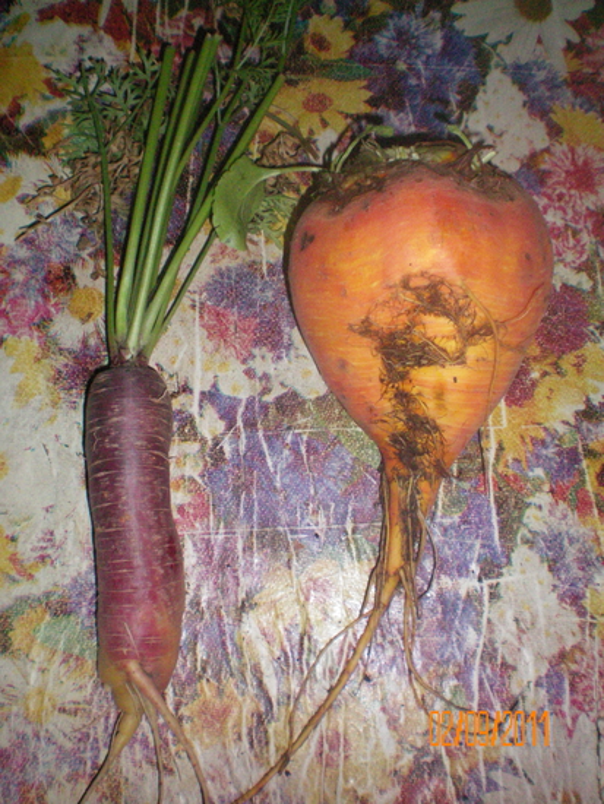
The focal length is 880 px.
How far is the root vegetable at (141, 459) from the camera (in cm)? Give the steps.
Edges: (171, 44), (161, 800)
True size ~ 33.6 cm
Size in the image = sqrt((171 - 161)**2 + (800 - 44)**2) = 756 px
Distance from the camera = focal length * true size / size in the image = 880 * 33.6 / 756 = 39.1 cm
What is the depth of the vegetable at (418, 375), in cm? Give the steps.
Edges: (358, 148), (302, 745)
True size ~ 23.8 cm
Size in the image = sqrt((358 - 302)**2 + (745 - 148)**2) = 600 px
Distance from the camera = focal length * true size / size in the image = 880 * 23.8 / 600 = 34.9 cm
